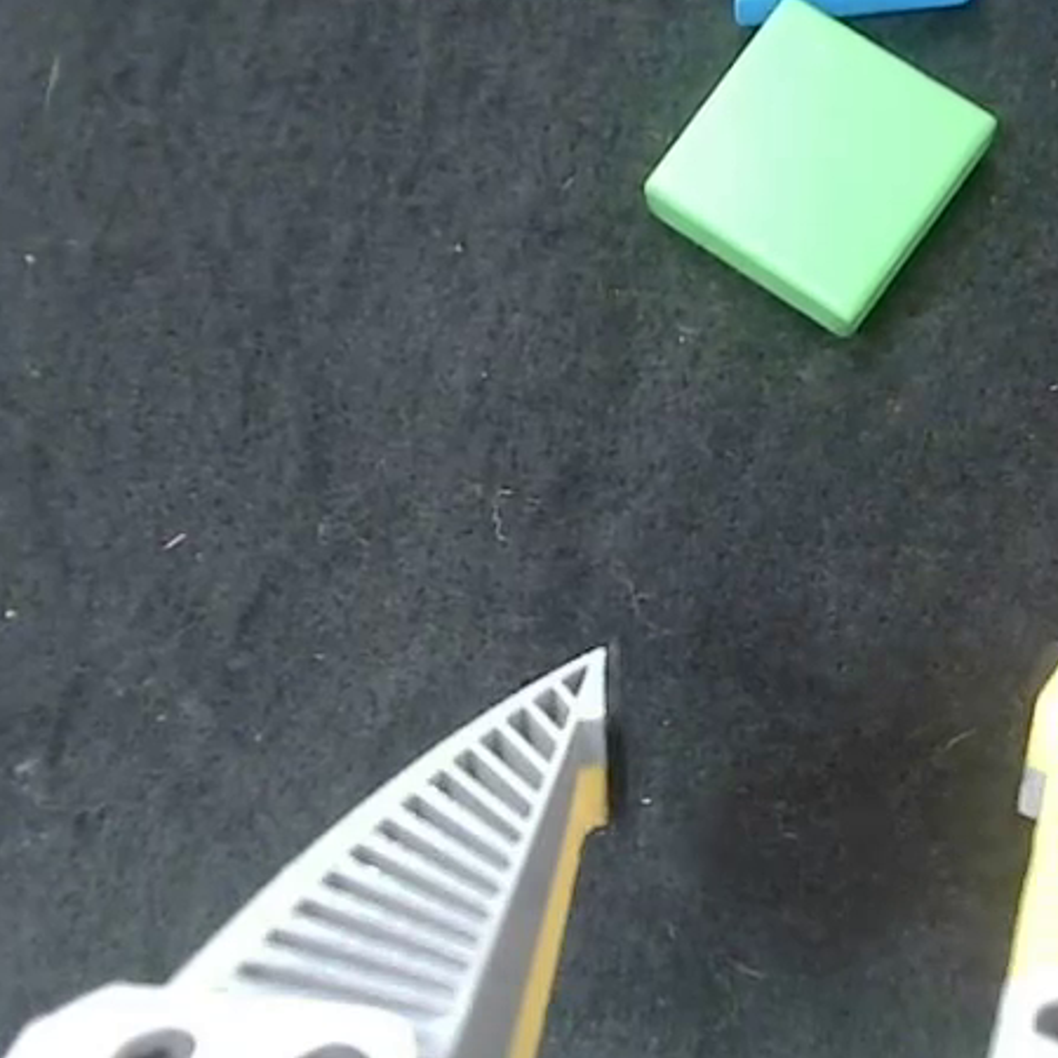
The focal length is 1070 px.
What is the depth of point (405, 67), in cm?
16.7
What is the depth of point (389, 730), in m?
0.152
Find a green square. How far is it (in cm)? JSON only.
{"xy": [826, 151], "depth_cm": 14.9}
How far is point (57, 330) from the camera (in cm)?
16.7
